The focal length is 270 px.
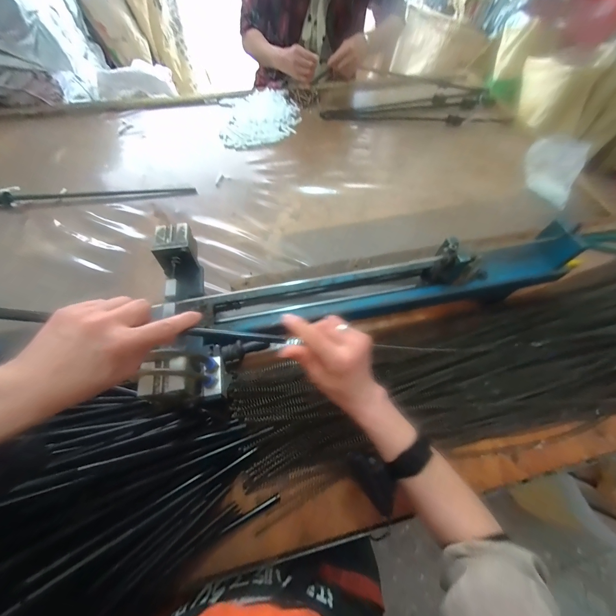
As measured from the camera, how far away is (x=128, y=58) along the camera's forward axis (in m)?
1.35

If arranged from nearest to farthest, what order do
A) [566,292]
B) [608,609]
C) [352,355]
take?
1. [352,355]
2. [566,292]
3. [608,609]

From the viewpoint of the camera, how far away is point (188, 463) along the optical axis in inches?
14.61

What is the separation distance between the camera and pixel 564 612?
85.2 cm

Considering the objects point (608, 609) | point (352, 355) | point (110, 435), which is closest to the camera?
point (352, 355)

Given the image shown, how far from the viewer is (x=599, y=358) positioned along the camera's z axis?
47.8cm

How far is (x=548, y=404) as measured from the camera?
1.475 feet

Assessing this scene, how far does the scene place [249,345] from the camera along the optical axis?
0.39 meters

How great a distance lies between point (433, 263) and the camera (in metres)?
0.46

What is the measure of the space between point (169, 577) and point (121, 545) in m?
0.07

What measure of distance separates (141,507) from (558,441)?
0.61 metres

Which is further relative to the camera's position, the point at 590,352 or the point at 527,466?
the point at 590,352

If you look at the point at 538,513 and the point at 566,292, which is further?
the point at 538,513

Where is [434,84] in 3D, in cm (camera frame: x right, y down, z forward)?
(42.2, -74.3, 90.7)

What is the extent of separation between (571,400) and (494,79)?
5.692 ft

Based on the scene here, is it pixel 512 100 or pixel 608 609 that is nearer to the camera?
pixel 608 609

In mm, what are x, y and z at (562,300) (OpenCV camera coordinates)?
(498, -15, 534)

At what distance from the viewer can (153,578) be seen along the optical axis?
0.32m

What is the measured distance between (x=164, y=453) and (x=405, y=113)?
1.06m

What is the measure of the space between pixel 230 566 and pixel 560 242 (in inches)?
27.77

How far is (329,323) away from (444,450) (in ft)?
0.93

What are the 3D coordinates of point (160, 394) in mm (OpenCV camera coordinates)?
(-169, 100, 313)

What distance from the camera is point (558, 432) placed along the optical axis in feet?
1.43
